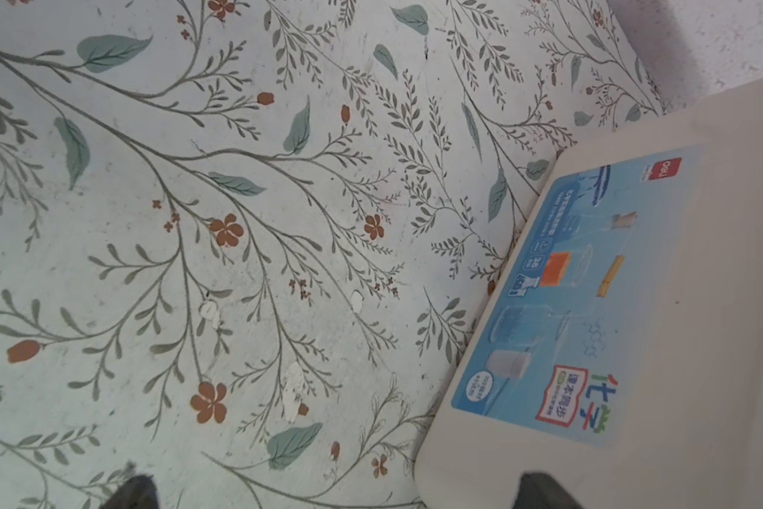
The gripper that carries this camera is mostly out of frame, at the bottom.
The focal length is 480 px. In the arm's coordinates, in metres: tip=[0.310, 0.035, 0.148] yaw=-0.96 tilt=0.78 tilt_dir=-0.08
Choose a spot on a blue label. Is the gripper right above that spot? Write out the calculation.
Blue label: pixel (561, 339)
Where the gripper would land: (161, 379)
Gap right in the picture ≈ 0.189 m
Gap up in the picture ≈ 0.010 m
Picture right, in the arm's axes = (cos(yaw), sin(yaw)) = (cos(-0.96), sin(-0.96)) = (0.574, -0.819)
Picture up, in the arm's axes = (-sin(yaw), cos(yaw)) = (0.819, 0.574)
Move = gap right × picture right + gap up × picture up = 0.189 × (0.574, -0.819) + 0.010 × (0.819, 0.574) = (0.117, -0.149) m
New position = tip + move = (0.310, 0.035) + (0.117, -0.149) = (0.427, -0.114) m
Distance to move = √(0.117² + (-0.149)²) = 0.189 m
Lined up (within 0.02 m)? 0.189 ≥ 0.02, so no
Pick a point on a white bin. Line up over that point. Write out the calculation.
White bin: pixel (740, 435)
Where the gripper would land: (161, 379)
Gap right in the picture ≈ 0.160 m
Gap up in the picture ≈ -0.011 m
Picture right, in the arm's axes = (cos(yaw), sin(yaw)) = (cos(-0.96), sin(-0.96)) = (0.574, -0.819)
Picture up, in the arm's axes = (-sin(yaw), cos(yaw)) = (0.819, 0.574)
Move = gap right × picture right + gap up × picture up = 0.160 × (0.574, -0.819) + (-0.011) × (0.819, 0.574) = (0.083, -0.137) m
New position = tip + move = (0.310, 0.035) + (0.083, -0.137) = (0.393, -0.102) m
Distance to move = √(0.083² + (-0.137)²) = 0.160 m
Already lined up (within 0.02 m)? 0.160 ≥ 0.02, so no
